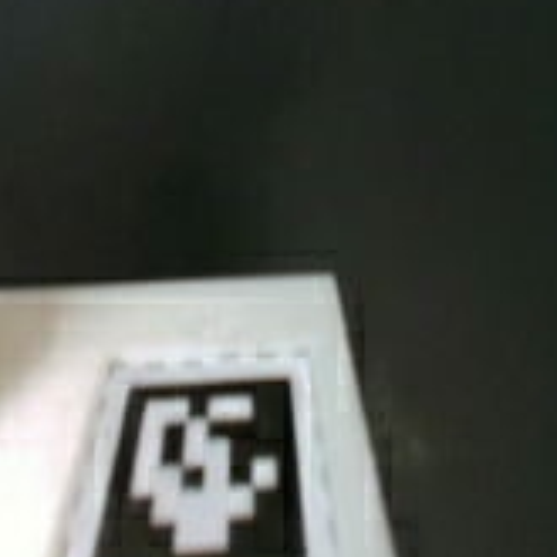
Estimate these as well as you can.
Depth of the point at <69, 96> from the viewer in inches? It's roughly 4.6 in from the lens.
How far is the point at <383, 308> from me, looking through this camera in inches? Close to 5.3 in.
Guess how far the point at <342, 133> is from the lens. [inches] Roughly 4.9 in from the viewpoint.
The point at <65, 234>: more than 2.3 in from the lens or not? yes
